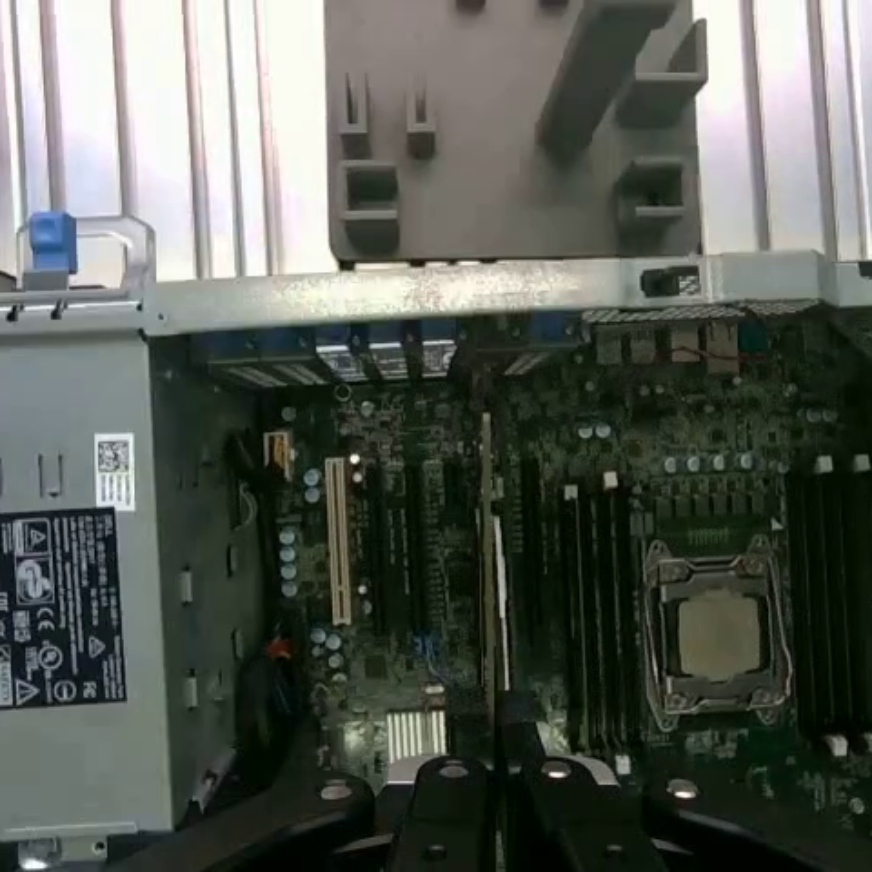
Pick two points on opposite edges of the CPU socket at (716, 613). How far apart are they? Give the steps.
True size ~ 8.3 cm
Edges: (714, 556), (720, 710)
Size in the image = sqrt((720 - 714)**2 + (710 - 556)**2) = 154 px
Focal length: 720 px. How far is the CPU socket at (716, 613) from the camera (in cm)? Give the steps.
Distance = focal length * true size / size in the image = 720 * 8.3 / 154 = 38.8 cm
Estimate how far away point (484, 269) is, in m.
0.23
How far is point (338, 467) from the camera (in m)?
0.37
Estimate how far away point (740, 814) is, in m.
0.10
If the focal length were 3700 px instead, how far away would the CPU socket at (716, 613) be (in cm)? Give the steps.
Distance = focal length * true size / size in the image = 3700 * 8.3 / 154 = 199.4 cm
